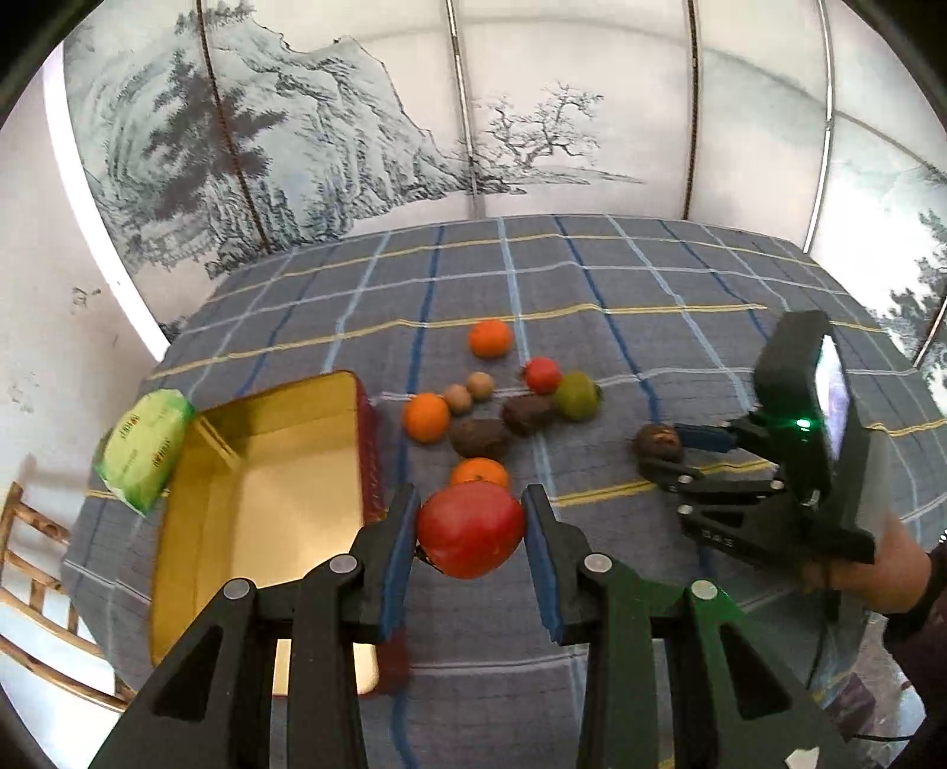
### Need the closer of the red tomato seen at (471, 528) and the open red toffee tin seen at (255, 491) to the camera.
The red tomato is closest.

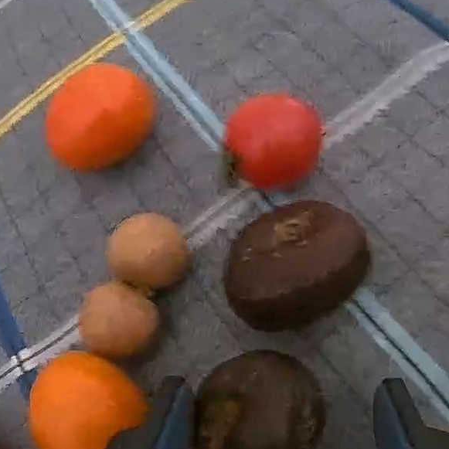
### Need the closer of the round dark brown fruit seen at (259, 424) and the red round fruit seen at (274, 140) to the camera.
The round dark brown fruit is closest.

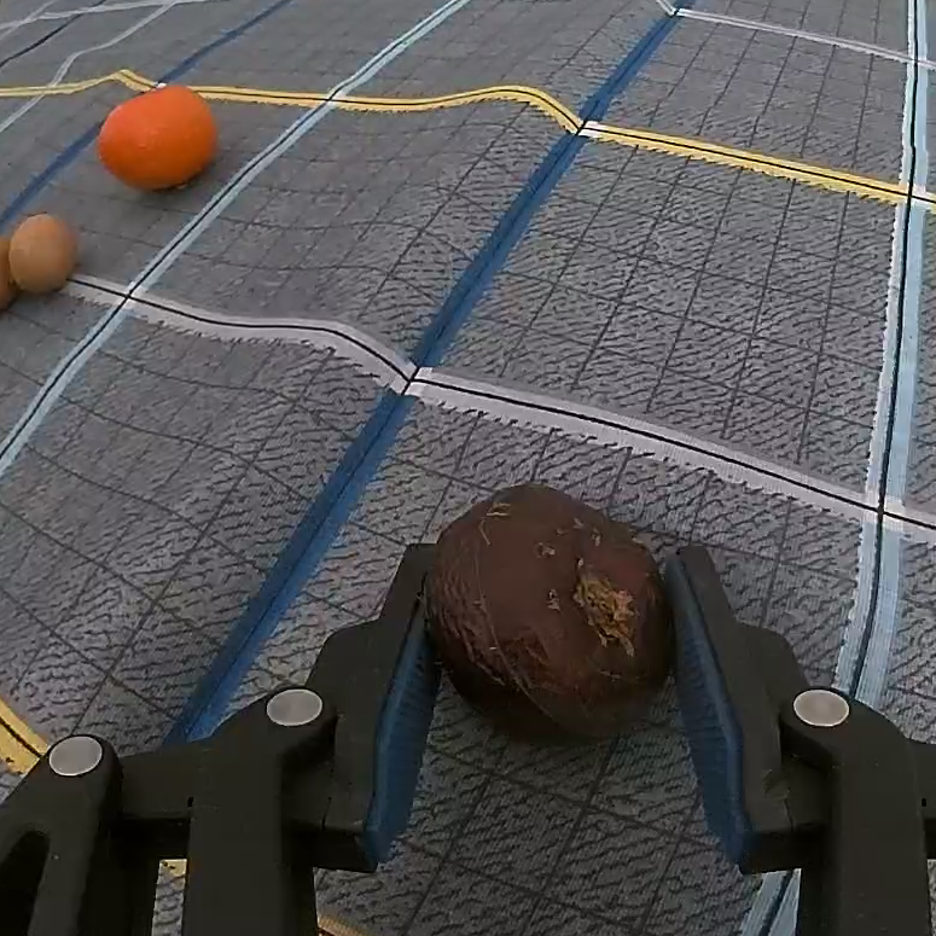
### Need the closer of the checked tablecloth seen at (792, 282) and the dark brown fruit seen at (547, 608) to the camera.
The dark brown fruit is closest.

